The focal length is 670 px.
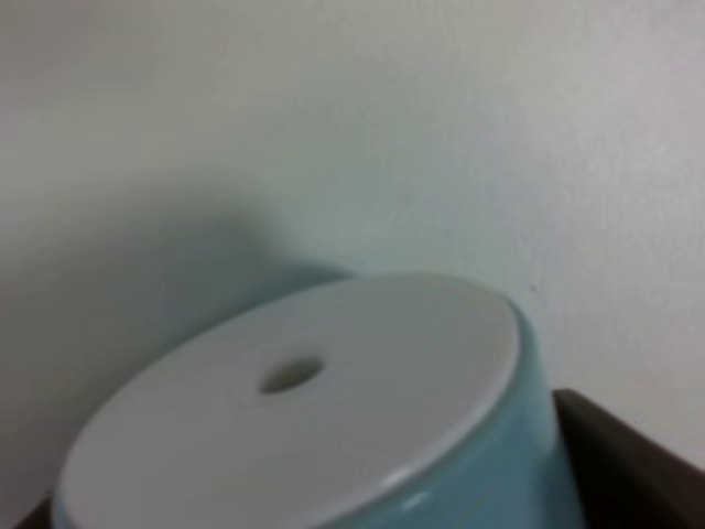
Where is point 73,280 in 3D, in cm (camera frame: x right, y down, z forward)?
(-5.2, 0.4, 12.6)

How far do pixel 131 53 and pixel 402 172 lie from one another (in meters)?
0.05

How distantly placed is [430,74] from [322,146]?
0.080ft

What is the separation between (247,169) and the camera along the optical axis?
4.94 inches

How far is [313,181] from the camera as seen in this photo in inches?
5.05

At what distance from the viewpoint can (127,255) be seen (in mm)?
126

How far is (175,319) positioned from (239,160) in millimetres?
33

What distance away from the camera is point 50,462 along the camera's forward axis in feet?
0.44

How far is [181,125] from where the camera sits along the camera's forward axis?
0.12 meters

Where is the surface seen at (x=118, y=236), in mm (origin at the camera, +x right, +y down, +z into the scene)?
(-43, -5, 125)

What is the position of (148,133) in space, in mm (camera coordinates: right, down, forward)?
(-36, -23, 121)

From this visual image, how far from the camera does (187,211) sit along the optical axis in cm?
12.6

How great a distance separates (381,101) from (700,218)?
7.4 cm

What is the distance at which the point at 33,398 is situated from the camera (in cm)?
13.1

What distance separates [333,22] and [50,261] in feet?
0.22

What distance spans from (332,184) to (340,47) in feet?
0.08

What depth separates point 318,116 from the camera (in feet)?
0.41

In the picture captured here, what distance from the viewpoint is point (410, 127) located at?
0.13 metres
